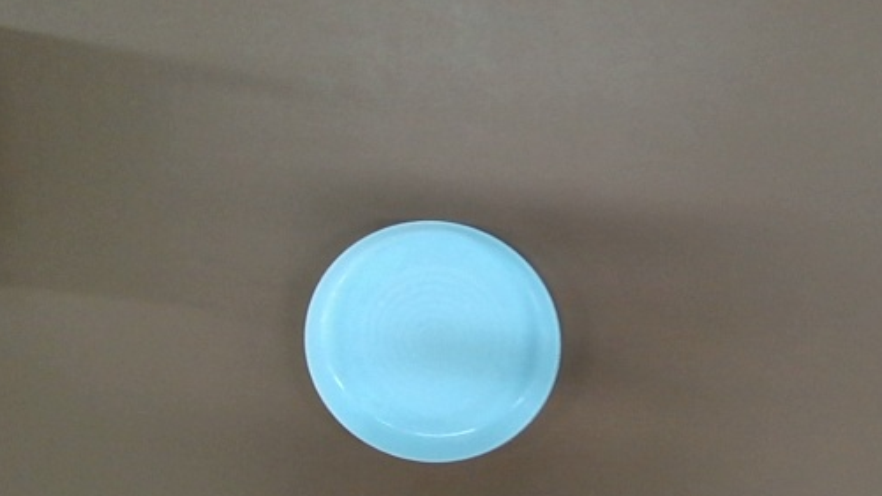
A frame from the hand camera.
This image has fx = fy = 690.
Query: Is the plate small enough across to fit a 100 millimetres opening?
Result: no
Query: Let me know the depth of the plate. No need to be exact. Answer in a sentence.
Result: In camera coordinates, the plate has a depth of 505 millimetres.
